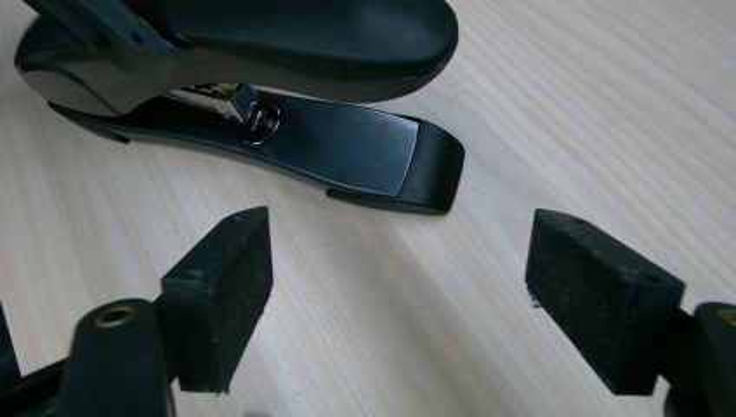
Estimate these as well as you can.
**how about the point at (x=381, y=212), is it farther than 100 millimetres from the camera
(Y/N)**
Y.

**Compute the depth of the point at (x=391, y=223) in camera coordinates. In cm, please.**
About 19.2 centimetres.

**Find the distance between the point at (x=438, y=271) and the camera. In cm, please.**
About 18.2 centimetres.

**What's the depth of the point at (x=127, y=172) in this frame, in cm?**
About 21.9 centimetres.

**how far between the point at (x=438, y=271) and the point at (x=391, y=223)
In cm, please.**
About 3.3 centimetres.

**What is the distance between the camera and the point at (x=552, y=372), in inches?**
About 6.4 inches.

